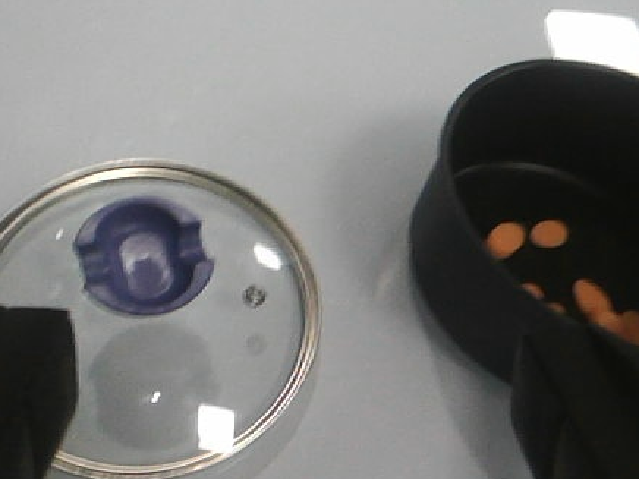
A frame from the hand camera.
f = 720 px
Please give distance of the ham seen at (582,295) from pixel (421,0). Report lengths in metres. Roughly is fine. Answer: 0.24
Find the distance between pixel (421,0) and the camera. Report lengths in metres. Roughly is fine. Answer: 0.50
How much is the distance from pixel (179,8) to pixel (287,205) in metres? Roughly is fine. Answer: 0.16
From the camera's viewpoint, is pixel (192,248) closer in than the ham seen at (582,295)? Return a boolean. Answer: true
Compute the depth of pixel (24,66) in camera coordinates. Report lengths in metres. Roughly is fine. Answer: 0.41
Which is nearer to us in this shot, pixel (403,35) or pixel (287,205)? Answer: pixel (287,205)
Q: distance between pixel (192,248) and pixel (285,75) in metres? Roughly is fine. Answer: 0.17
